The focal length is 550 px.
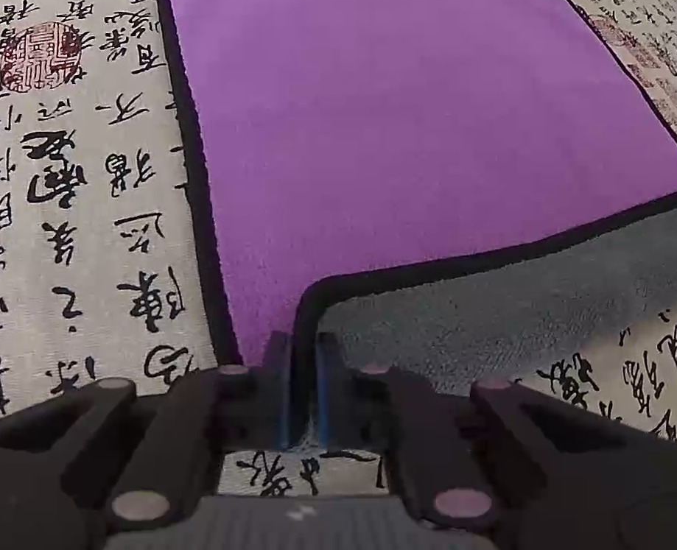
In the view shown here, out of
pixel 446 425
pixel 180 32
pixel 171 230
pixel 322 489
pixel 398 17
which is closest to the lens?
pixel 446 425

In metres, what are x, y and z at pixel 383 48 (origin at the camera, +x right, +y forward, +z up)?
(0.025, 0.271, 0.117)

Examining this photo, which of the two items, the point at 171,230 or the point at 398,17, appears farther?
the point at 398,17

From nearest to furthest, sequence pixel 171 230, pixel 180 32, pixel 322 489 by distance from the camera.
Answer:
pixel 322 489
pixel 171 230
pixel 180 32

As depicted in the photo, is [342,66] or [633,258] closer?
[633,258]

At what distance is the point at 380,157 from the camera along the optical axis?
0.235 metres

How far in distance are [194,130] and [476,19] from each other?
0.195 m

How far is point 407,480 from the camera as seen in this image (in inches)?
2.64

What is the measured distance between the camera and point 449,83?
0.268m

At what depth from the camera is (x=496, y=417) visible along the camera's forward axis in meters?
0.082

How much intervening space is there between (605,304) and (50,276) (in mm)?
222

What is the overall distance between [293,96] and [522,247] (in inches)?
4.77

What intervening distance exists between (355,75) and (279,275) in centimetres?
11.7

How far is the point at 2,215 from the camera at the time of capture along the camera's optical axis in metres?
0.188

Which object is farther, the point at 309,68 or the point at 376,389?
the point at 309,68

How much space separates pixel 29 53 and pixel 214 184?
0.432 feet

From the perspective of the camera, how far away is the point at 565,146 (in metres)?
0.266

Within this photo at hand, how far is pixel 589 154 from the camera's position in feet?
0.879

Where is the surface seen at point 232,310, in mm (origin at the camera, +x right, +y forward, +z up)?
(-36, 188, -13)

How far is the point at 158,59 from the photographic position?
9.58 inches

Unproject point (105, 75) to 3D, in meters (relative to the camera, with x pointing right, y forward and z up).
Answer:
(-0.110, 0.232, 0.093)

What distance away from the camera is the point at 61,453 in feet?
0.219

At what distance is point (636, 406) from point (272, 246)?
0.547 feet
